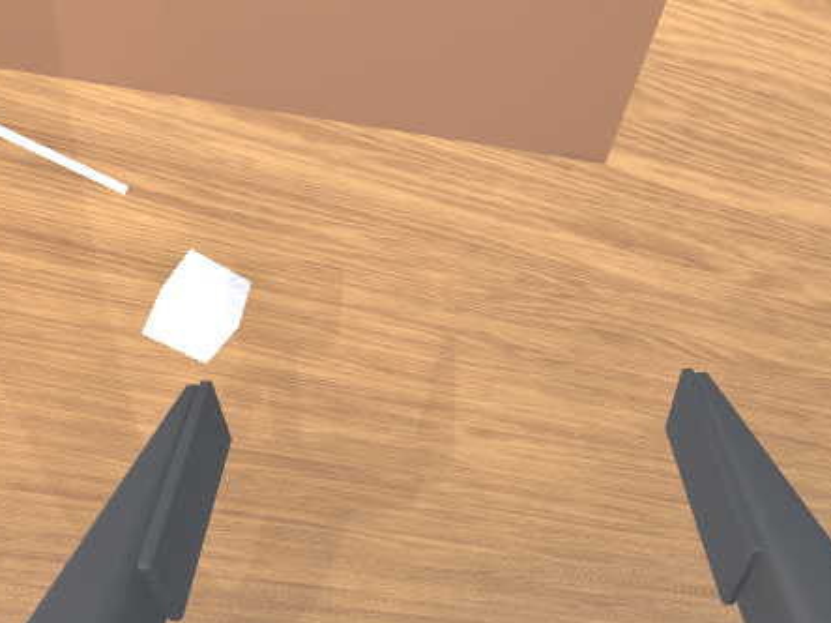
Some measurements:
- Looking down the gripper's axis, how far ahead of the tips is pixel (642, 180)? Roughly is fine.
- Only counting the approach direction, pixel (642, 180) is forward of the fingertip plane by 183 mm.
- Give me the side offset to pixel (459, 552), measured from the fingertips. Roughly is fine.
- The lateral move that lines the hand up with pixel (459, 552) is 10 mm to the right.
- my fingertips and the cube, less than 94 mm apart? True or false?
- false
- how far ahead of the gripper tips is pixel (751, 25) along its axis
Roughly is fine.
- The axial distance from the jaws to pixel (751, 25) is 181 mm.
